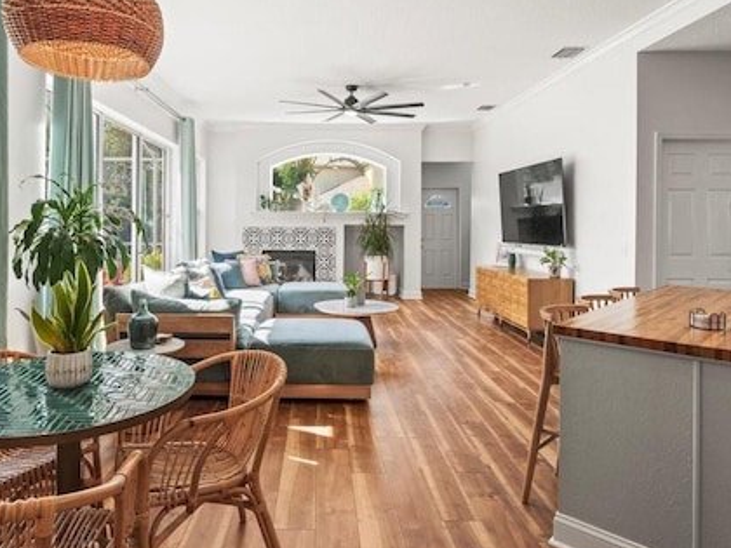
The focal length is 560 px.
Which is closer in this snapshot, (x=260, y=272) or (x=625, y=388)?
(x=625, y=388)

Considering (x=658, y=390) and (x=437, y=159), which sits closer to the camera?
(x=658, y=390)

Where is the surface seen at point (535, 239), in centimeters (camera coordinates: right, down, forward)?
(188, -41, 646)

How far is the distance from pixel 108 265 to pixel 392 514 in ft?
5.23

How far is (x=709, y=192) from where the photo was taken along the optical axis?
4.86 metres

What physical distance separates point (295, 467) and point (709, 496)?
5.82 feet

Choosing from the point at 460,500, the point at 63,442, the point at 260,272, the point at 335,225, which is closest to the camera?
the point at 63,442

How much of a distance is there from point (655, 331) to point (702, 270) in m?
3.23

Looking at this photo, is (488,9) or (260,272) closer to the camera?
(488,9)

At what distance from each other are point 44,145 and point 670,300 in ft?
12.2

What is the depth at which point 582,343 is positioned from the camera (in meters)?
2.28

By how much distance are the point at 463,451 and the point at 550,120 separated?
4.29 m

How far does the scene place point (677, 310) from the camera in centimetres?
271

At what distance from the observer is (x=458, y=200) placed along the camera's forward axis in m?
10.5

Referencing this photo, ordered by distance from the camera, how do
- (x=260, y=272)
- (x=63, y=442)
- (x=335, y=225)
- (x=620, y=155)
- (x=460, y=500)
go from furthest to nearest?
(x=335, y=225) → (x=260, y=272) → (x=620, y=155) → (x=460, y=500) → (x=63, y=442)

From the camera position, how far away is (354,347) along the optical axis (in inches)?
155

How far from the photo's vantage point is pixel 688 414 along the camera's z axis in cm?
205

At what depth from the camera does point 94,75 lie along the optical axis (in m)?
1.91

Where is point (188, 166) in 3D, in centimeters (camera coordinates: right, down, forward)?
(-235, -143, 712)

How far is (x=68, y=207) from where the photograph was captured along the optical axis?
6.86 ft

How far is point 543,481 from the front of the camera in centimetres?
290

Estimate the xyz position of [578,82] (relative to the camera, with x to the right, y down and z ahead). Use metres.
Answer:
(2.07, -1.89, 5.56)

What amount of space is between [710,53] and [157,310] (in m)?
4.71
